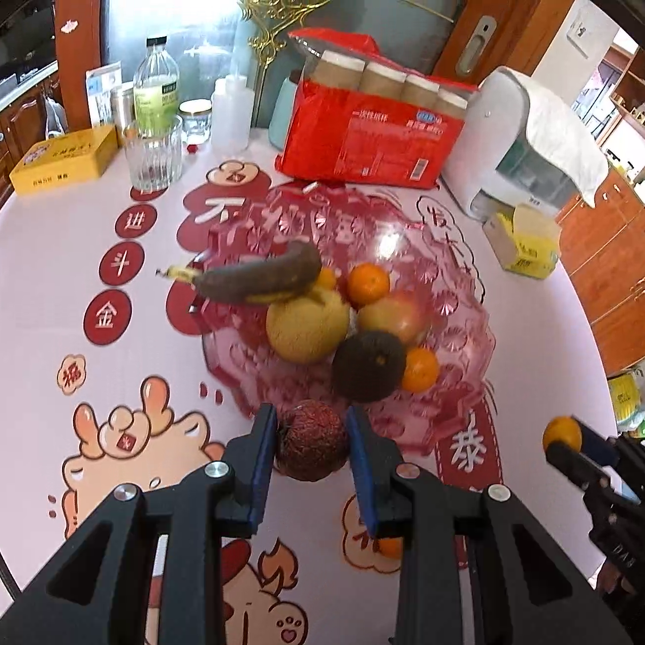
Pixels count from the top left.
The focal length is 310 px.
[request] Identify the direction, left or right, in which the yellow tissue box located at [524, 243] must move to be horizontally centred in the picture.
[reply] left
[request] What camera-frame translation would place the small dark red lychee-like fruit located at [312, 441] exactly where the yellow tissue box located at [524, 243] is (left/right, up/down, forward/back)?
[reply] right 36.6 centimeters / up 19.5 centimeters / forward 29.6 centimeters
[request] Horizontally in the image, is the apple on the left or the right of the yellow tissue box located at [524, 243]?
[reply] left
